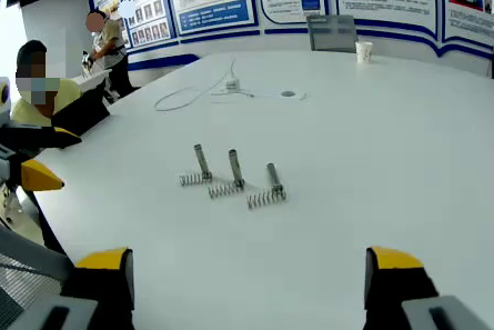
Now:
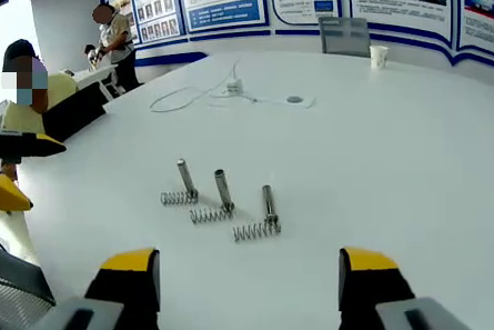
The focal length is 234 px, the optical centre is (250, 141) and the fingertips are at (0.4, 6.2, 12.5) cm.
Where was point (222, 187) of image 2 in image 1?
[235, 165]
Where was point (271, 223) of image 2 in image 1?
[277, 192]
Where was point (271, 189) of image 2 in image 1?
[274, 167]
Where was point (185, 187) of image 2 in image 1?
[201, 169]
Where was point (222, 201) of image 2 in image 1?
[235, 178]
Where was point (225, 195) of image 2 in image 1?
[237, 172]
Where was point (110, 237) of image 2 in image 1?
[131, 220]
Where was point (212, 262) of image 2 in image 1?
[230, 227]
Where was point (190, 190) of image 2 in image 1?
[205, 172]
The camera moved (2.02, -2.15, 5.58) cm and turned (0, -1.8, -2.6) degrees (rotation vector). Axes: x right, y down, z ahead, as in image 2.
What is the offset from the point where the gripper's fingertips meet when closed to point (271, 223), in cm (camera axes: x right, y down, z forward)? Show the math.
Same point in image 1: (277, 192)
Lens distortion: too large to triangulate
Estimated depth ≈ 24.8 cm
Right of the camera ≈ 2.3 cm
Down from the camera ≈ 9.2 cm
From the fingertips = (right, down, depth) − fingertips = (2.3, 9.2, 24.8) − (0.4, 6.2, 12.5) = (1.9, 3.0, 12.3) cm
Would closing now pinch that exact spot? no
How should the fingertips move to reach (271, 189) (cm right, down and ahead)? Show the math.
Same point in image 1: (274, 167)
Lens distortion: small
Without the rotation = (274, 167) rotated by (0, 1.8, 2.6) degrees = (280, 168)
Disparity in y = 168 − 189 = -21 px
Pixels from centre = 168 − 141 = 27 px
Depth = (focal length × move down − pixels from centre × move ahead) ÷ disparity = (234 × (-2.15) − 27 × 5.58) ÷ (-21) = (-503.1 − 150.66) ÷ (-21) = -653.76 ÷ (-21) = 31.1 cm
Right of the camera ≈ 2.8 cm
Down from the camera ≈ 6.6 cm
From the fingertips = (right, down, depth) − fingertips = (2.8, 6.6, 31.1) − (0.4, 6.2, 12.5) = (2.4, 0.4, 18.6) cm
Would closing now pinch that exact spot? no
